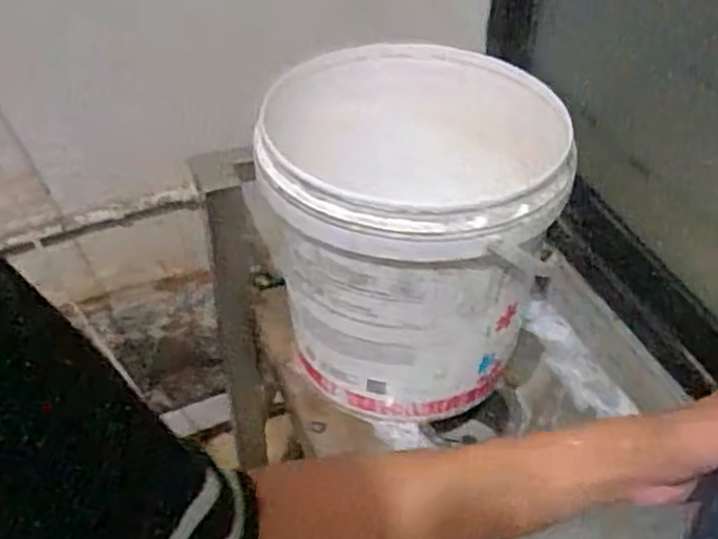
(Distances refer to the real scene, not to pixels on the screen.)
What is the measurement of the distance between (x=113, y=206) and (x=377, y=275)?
0.73m

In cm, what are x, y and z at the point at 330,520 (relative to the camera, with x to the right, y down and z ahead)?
(-1.5, 13.7, 42.2)

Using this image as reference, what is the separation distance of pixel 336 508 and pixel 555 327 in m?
0.60

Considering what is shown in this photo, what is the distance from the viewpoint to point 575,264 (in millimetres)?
1068

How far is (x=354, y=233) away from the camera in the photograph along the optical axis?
0.66 meters

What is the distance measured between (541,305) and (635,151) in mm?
235

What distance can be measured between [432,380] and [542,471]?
1.283ft

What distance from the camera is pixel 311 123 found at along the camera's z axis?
975 mm

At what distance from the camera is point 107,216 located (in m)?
1.31

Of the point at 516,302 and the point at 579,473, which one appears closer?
the point at 579,473

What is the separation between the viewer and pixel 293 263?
77.4 cm

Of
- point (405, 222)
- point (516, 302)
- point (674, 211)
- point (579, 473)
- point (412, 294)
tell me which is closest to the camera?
point (579, 473)

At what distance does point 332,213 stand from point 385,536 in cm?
31.6

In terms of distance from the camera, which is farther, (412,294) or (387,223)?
(412,294)

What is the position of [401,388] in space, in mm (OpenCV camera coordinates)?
(45, 125, 812)

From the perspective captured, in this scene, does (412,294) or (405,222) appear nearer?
(405,222)

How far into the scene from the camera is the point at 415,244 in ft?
2.15

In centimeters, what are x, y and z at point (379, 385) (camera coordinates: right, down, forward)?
(2.2, 12.3, 81.7)

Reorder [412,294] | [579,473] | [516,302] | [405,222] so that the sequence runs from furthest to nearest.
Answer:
1. [516,302]
2. [412,294]
3. [405,222]
4. [579,473]

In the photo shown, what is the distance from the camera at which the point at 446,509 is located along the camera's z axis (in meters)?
0.41

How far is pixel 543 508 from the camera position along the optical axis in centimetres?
42.2

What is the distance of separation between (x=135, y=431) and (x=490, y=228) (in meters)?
0.39

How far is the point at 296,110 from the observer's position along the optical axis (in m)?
0.97
